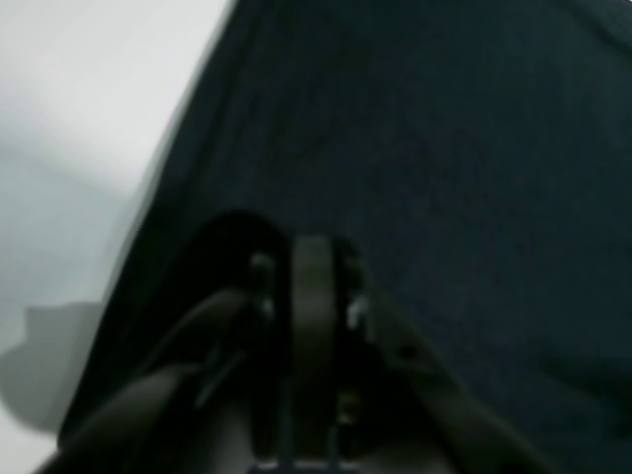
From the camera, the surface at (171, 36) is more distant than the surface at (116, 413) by 14.2 cm.
